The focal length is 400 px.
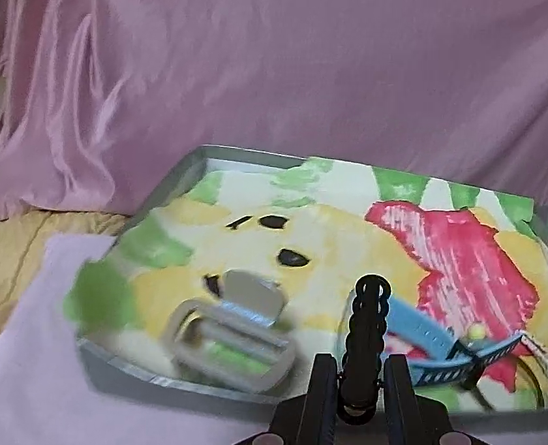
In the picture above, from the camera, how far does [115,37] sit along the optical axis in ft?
2.497

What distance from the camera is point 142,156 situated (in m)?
0.781

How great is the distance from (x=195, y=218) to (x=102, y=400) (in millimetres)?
164

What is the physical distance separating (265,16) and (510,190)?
83.6cm

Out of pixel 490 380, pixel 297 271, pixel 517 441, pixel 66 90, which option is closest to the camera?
pixel 517 441

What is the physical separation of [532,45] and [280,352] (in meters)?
1.068

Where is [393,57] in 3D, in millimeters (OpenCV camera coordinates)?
(264, -398, 870)

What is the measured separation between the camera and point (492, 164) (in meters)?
0.973

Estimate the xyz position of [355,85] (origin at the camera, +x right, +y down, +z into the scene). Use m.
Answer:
(0.179, -0.326, 0.900)

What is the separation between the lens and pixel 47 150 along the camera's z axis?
0.733 metres

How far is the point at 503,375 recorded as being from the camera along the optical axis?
206 mm

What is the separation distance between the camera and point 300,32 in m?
0.840

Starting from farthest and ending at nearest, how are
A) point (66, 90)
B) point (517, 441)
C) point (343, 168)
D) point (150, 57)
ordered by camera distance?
1. point (150, 57)
2. point (66, 90)
3. point (343, 168)
4. point (517, 441)

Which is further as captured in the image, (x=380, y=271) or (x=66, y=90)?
(x=66, y=90)

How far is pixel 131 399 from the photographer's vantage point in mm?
171

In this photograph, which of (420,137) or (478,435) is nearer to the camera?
(478,435)

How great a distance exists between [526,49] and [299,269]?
970 mm

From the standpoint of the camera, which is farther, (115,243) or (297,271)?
(297,271)

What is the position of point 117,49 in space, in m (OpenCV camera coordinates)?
(-0.354, -0.374, 0.773)

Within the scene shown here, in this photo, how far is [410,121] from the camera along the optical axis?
938mm

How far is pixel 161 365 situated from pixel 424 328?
0.141 m

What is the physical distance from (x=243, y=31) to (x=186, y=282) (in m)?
0.739

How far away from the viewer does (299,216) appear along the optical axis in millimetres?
334
